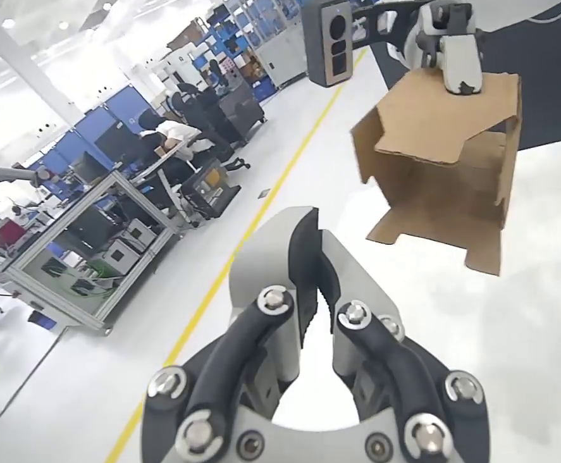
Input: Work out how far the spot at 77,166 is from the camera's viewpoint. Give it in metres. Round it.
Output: around 3.6 meters
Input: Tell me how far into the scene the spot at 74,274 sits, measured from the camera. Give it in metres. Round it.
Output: around 2.7 meters
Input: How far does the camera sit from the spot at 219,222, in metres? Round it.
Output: around 3.0 meters
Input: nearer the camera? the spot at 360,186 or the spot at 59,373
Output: the spot at 360,186
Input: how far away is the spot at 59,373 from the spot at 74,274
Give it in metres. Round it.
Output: around 0.9 meters
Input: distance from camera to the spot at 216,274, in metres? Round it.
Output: around 2.4 meters
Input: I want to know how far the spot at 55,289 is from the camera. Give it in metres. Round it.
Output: around 2.6 meters
